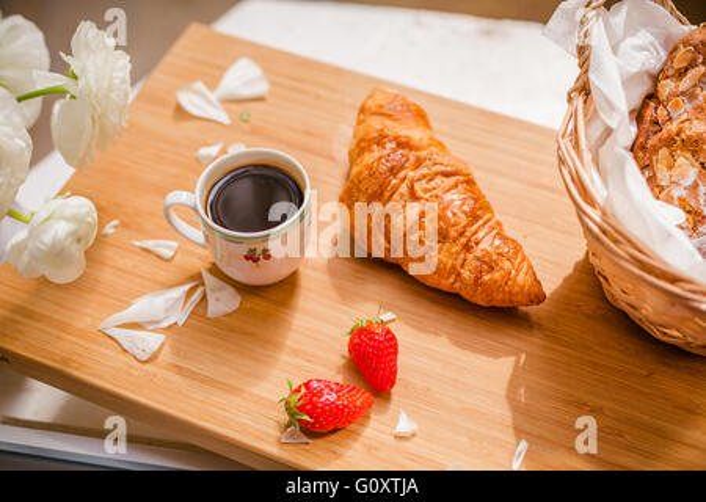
What's the depth to the white flower seen at (91, 96)?
(A) 478 mm
(B) 331 mm
A
What distance separates the croissant seen at (454, 196) from the camera?
(A) 158 mm
(B) 518 mm
(C) 286 mm
B
Estimate the distance between the camera and the cup handle.
(A) 510 mm
(B) 2390 mm
(C) 1104 mm
(D) 235 mm
A
Checking: how far is the croissant seen at (454, 196) from the strawberry seen at (325, 405)?
(A) 15 mm
(B) 66 mm
(C) 137 mm
(D) 32 mm
C
what's the real distance the white ceramic cup seen at (247, 245) to the white flower seen at (91, 96)
(A) 109 mm
(B) 229 mm
(C) 484 mm
A
From this vantage point, how far off is the spot at pixel (251, 297)?
(A) 954 mm
(B) 288 mm
(C) 158 mm
(D) 524 mm
D
Estimate the real-world distance between the spot at pixel (240, 306) and the cup handle seen at (179, 221).
(A) 125 mm
(B) 57 mm
B
